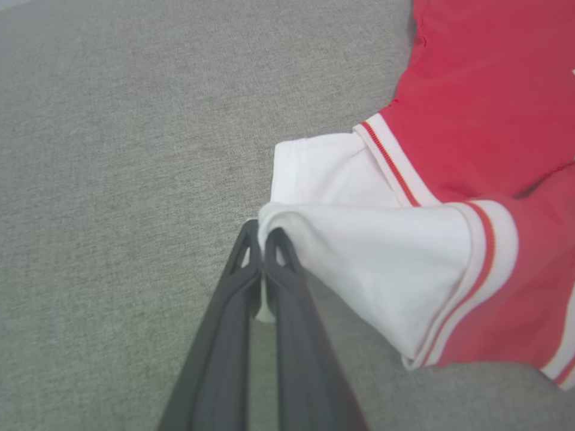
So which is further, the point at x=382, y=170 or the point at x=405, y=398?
The point at x=382, y=170.
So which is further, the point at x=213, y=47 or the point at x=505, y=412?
The point at x=213, y=47.
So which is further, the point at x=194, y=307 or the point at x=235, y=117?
The point at x=235, y=117.
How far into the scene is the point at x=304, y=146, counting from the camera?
163 mm.
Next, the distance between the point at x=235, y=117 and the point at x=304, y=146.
49 mm.
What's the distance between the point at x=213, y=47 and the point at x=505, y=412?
268 mm.
